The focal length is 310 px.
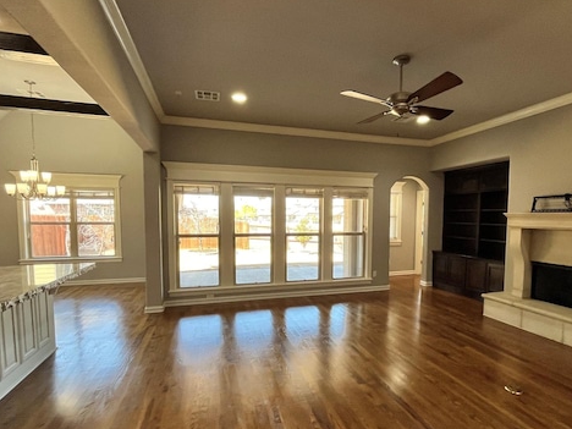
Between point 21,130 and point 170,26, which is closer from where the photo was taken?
point 170,26

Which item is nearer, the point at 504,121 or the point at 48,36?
the point at 48,36

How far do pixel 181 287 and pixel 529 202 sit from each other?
582 centimetres

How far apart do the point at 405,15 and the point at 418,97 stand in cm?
75

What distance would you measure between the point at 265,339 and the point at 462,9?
3842 millimetres

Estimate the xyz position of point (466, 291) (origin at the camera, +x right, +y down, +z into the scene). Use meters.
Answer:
(3.62, 1.56, 5.83)

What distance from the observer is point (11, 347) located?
294 centimetres

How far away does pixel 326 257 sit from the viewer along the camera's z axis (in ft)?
20.3

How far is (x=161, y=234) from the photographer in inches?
212

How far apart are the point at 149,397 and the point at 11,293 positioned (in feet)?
4.36

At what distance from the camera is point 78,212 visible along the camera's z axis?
734cm

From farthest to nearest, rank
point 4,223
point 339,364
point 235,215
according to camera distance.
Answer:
point 4,223 > point 235,215 > point 339,364

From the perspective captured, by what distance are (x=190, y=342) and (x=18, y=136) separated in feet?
20.8

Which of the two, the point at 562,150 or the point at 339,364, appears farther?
the point at 562,150

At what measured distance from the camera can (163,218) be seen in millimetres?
5509

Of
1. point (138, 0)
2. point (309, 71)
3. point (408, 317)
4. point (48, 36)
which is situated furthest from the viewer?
point (408, 317)

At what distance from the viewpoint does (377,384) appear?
8.82ft

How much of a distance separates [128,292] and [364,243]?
16.3 ft

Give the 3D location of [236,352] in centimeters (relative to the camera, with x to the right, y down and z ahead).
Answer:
(-54, 158, 347)

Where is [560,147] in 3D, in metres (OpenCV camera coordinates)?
(3.81, -0.92, 4.09)

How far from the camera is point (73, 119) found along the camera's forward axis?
7.33 metres

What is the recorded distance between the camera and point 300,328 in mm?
4201

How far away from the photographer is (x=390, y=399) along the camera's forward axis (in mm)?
2454
